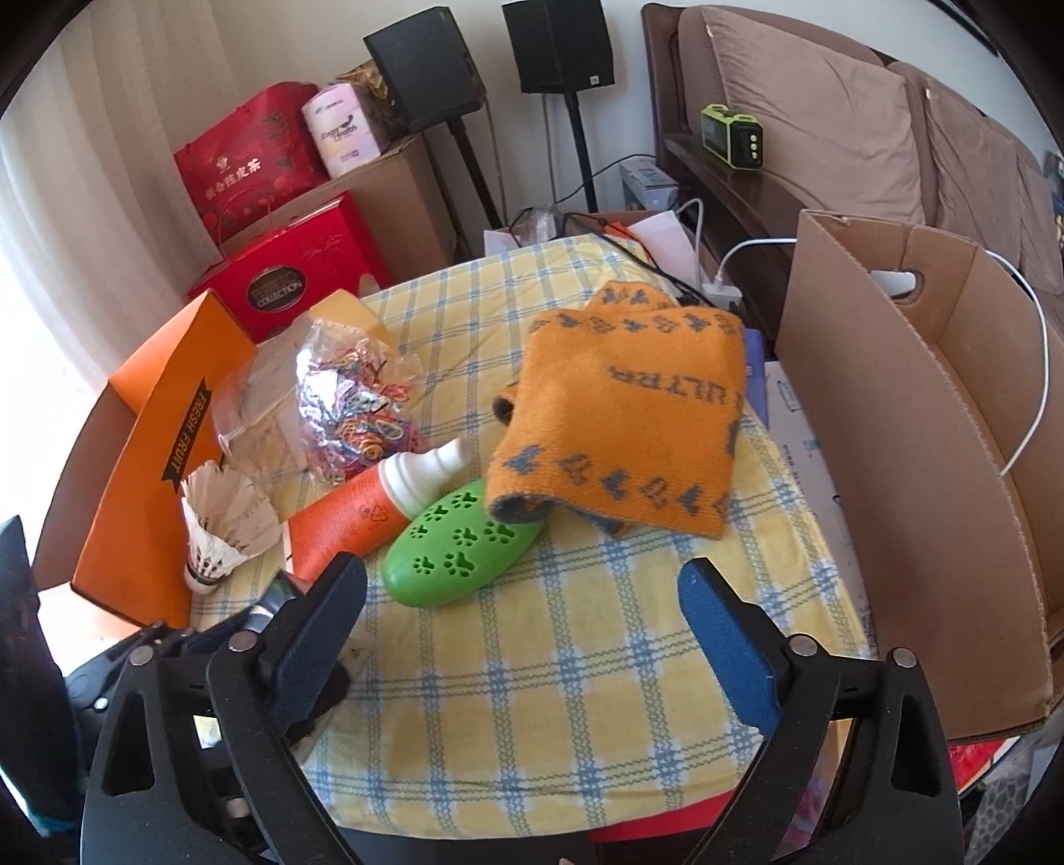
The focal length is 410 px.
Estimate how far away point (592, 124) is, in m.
0.73
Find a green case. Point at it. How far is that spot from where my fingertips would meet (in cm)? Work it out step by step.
Where the fingertips would meet: pixel (524, 554), depth ≈ 12.9 cm
Green case: pixel (459, 549), depth ≈ 15.8 cm
Forward = object depth − fingertip depth = 15.8 − 12.9 = 2.9 cm
Right of the fingertips ≈ -2.6 cm
Down from the fingertips ≈ 0.7 cm
Straight-line distance = √(forward² + right² + down²) = √(2.9² + (-2.6)² + 0.7²) = 4.0 cm
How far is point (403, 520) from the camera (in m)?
0.18
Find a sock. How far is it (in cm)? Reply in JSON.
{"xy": [632, 413], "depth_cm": 15.4}
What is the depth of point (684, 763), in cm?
10.6
